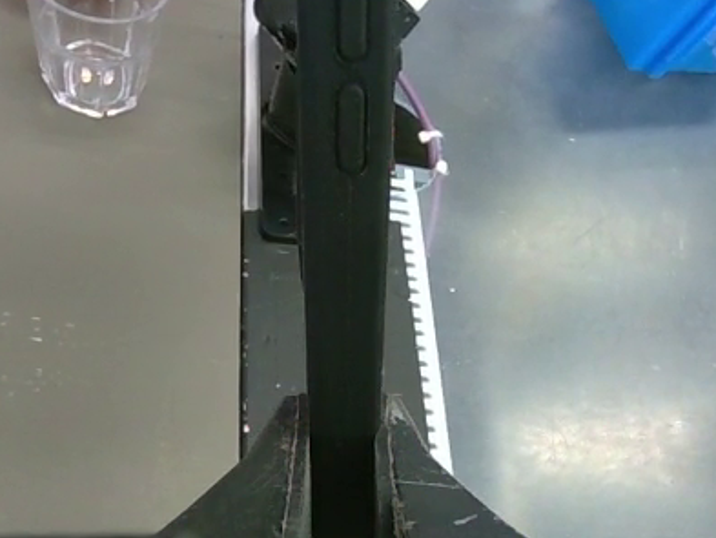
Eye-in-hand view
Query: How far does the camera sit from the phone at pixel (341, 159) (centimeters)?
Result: 9.1 centimeters
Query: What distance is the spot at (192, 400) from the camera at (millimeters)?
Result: 402 millimeters
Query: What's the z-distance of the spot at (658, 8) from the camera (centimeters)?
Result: 66.6 centimeters
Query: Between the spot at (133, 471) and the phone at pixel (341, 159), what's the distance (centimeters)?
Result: 32.7 centimeters
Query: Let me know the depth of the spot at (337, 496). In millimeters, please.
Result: 115 millimeters
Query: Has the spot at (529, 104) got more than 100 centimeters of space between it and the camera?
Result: no
